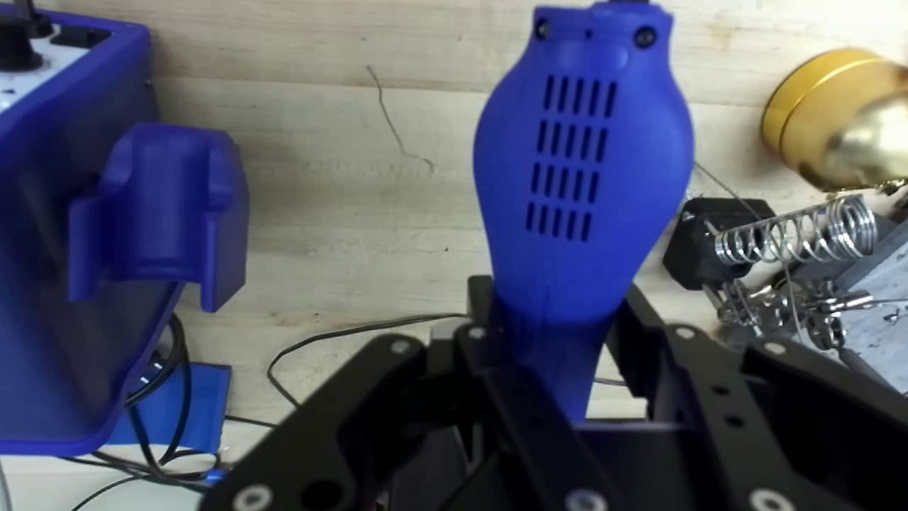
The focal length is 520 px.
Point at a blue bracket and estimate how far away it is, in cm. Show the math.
Pixel: (159, 205)
Endpoints: (154, 279), (167, 125)
Size in pixels = √((167 - 154)² + (279 - 125)²) = 155 px
Real size ≈ 6.0 cm
Depth = focal length × real size / size in pixels = 520 × 6.0 / 155 = 20.1 cm
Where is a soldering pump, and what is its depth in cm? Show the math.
Pixel: (584, 157)
Endpoints: (473, 148), (661, 234)
Size in pixels = √((661 - 473)² + (234 - 148)²) = 207 px
Real size ≈ 5.3 cm
Depth = focal length × real size / size in pixels = 520 × 5.3 / 207 = 13.3 cm
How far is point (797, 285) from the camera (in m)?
0.35
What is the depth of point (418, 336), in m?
0.39
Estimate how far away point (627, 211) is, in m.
0.12
